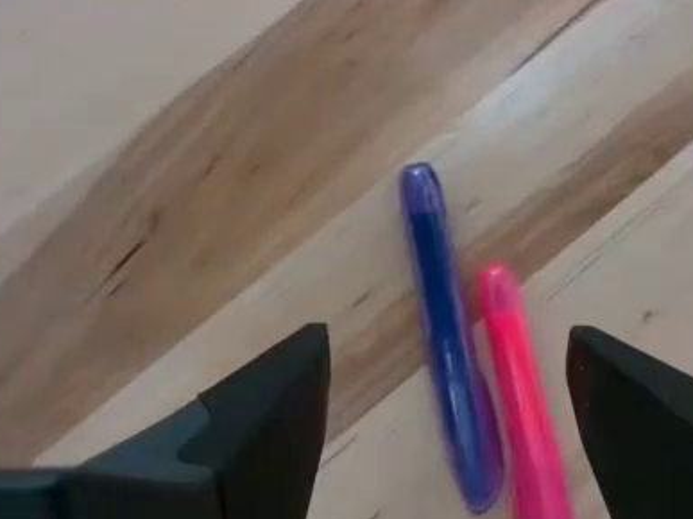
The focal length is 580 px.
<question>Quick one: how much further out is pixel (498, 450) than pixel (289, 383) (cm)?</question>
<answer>7.0 cm</answer>
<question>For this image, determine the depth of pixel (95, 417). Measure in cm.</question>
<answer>14.4 cm</answer>
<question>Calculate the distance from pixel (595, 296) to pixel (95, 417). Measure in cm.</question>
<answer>12.9 cm</answer>
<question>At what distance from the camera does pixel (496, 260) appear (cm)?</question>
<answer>14.7 cm</answer>
